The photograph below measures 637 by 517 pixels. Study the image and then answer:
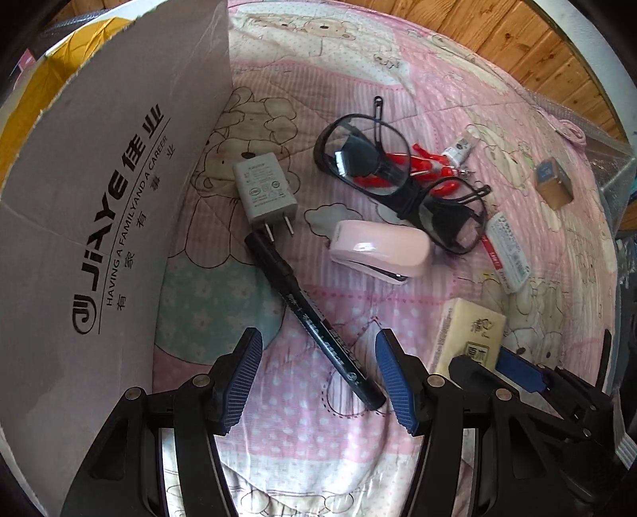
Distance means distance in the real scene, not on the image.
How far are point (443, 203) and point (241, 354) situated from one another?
6.48 inches

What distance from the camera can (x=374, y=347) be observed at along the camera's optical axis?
5.93 inches

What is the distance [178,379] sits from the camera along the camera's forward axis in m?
0.128

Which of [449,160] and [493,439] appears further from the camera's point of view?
[449,160]

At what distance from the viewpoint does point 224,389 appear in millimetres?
73

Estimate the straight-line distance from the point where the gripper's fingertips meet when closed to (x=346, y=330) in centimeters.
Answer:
2.7

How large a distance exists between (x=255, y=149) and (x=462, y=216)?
16.7cm

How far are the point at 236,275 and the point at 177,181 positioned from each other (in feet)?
0.234

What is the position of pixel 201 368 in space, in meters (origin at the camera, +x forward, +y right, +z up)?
(0.133, -0.074, -0.062)

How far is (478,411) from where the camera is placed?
0.060 meters

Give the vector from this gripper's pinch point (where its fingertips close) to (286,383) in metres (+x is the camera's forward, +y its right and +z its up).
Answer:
(0.008, -0.019, -0.036)

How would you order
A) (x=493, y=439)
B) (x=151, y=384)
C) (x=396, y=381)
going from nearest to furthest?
1. (x=493, y=439)
2. (x=396, y=381)
3. (x=151, y=384)

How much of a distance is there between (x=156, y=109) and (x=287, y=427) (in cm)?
19.5

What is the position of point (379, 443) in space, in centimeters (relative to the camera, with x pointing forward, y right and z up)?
(13.7, 4.3, -12.4)

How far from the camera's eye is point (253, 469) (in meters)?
0.123

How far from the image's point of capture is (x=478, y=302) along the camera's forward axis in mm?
169

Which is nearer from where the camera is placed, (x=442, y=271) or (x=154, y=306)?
(x=154, y=306)

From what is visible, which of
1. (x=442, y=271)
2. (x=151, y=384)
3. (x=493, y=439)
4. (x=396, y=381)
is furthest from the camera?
(x=442, y=271)

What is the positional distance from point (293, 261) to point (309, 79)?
0.181 m

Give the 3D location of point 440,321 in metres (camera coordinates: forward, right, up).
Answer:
(0.161, 0.090, -0.039)

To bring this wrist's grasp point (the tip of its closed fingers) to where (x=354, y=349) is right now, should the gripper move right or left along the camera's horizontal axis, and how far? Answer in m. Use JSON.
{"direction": "right", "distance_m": 0.023}

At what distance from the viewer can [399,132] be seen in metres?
0.185

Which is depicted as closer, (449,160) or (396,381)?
(396,381)

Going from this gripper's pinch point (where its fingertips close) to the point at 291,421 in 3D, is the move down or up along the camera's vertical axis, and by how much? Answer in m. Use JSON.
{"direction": "down", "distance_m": 0.063}

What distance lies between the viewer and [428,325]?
15.9 centimetres

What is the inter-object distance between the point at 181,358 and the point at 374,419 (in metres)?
0.134

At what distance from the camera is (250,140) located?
16.3 centimetres
